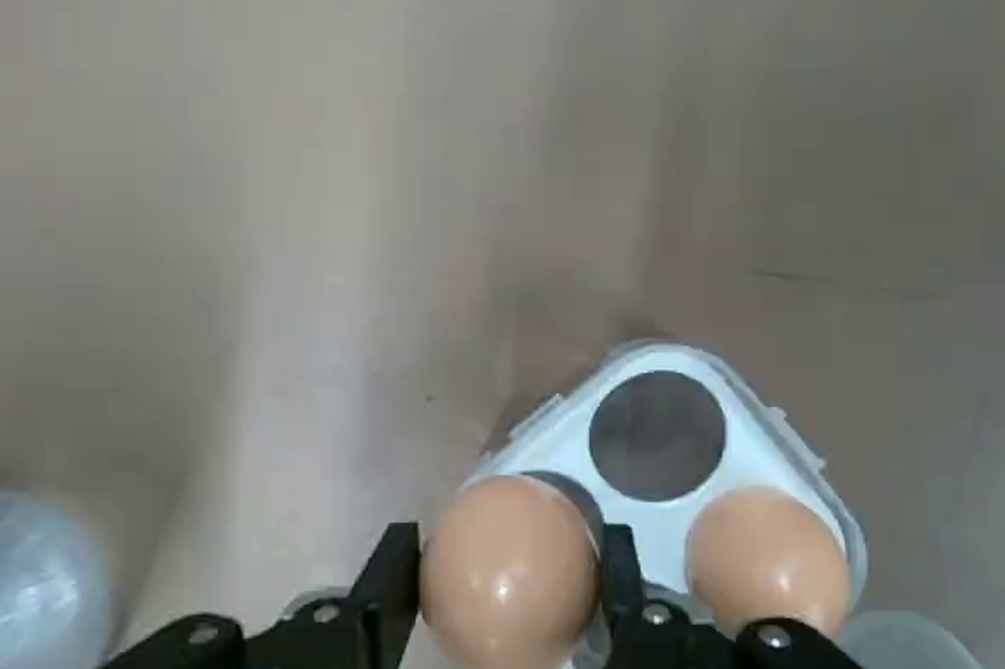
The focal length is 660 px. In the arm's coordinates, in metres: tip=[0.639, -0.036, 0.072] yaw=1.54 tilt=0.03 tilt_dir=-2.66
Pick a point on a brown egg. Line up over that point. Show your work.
Brown egg: pixel (508, 586)
Spot straight below the gripper: (513, 562)
Error right in the picture ≈ 0.001 m
Error up in the picture ≈ 0.007 m (measured parallel to the ground, though from here the point appears below the landing spot)
Picture right, in the arm's axes = (cos(yaw), sin(yaw)) = (cos(1.54), sin(1.54)) = (0.031, 1.000)
Picture up, in the arm's axes = (-sin(yaw), cos(yaw)) = (-1.000, 0.031)
Move = error right × picture right + error up × picture up = 0.001 × (0.031, 1.000) + 0.007 × (-1.000, 0.031) = (-0.007, 0.001) m
Goal = tip + move = (0.639, -0.036) + (-0.007, 0.001) = (0.632, -0.035) m
Distance to move = √((-0.007)² + 0.001²) = 0.007 m
Lined up to begin with (within 0.02 m)? 0.007 < 0.02, so yes
